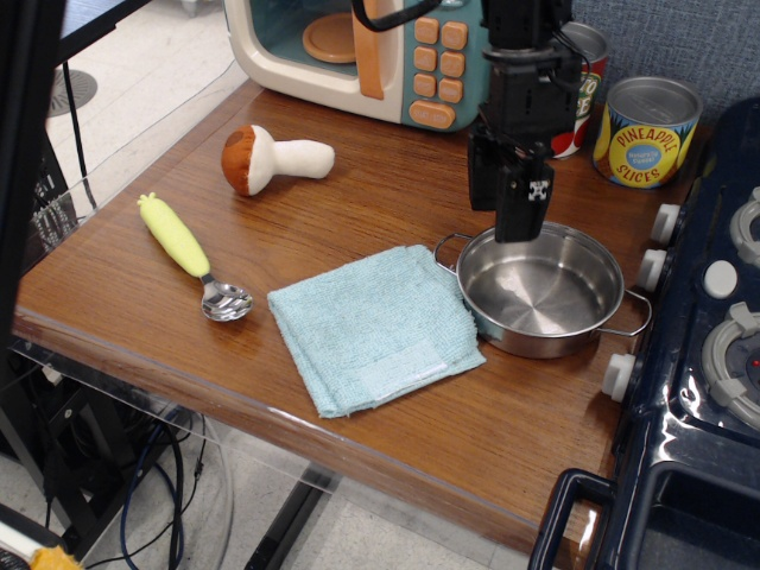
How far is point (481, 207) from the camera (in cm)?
48.9
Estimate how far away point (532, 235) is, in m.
0.440
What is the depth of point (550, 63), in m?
0.408
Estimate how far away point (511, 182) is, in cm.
41.1
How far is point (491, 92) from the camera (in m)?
0.433
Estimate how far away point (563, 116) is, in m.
0.425
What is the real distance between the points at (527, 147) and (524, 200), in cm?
3.3
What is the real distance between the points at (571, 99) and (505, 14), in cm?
6.3
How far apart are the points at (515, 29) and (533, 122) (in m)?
0.054
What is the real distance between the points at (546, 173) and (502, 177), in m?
0.025
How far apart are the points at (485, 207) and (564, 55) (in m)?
0.117
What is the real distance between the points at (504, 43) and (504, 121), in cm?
4.3
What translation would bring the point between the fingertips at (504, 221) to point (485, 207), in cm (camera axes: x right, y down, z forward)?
-0.9, -1.2, 2.2
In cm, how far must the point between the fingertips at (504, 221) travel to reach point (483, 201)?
2.7
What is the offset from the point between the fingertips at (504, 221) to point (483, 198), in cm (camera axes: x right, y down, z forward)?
-1.0, -1.7, 1.9
